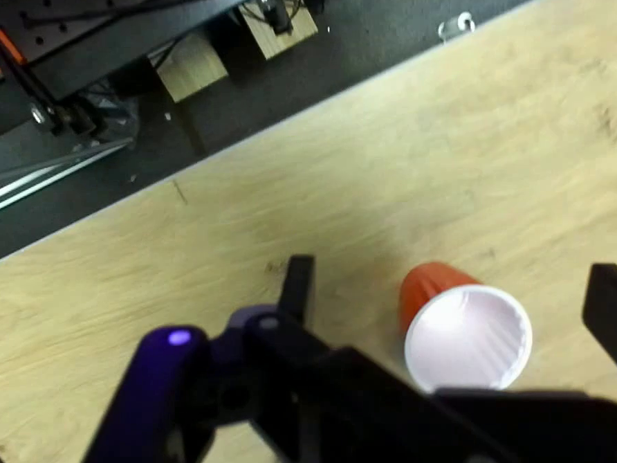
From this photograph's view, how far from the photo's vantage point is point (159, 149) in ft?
4.523

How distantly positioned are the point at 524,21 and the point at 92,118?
0.462m

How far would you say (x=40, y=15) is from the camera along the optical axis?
52.5 cm

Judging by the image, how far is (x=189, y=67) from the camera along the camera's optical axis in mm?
1271

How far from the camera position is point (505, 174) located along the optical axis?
0.466m

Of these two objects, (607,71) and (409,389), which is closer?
(409,389)

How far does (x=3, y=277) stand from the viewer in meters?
0.474

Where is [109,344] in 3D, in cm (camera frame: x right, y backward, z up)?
(-18.6, -49.2, -10.6)

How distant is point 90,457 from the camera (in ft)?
0.265

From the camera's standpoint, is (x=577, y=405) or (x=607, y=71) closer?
(x=577, y=405)

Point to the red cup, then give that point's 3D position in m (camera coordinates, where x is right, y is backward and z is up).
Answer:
(465,329), at (0.135, -0.427, -0.084)

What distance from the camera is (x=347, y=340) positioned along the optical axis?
503mm

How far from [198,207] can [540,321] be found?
357 millimetres

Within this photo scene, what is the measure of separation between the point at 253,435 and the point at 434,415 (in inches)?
19.05

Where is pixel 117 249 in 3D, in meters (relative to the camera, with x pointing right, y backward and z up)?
(-0.171, -0.472, -0.016)

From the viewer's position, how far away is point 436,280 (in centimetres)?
42.5

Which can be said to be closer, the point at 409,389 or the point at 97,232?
the point at 409,389

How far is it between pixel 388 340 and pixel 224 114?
995mm
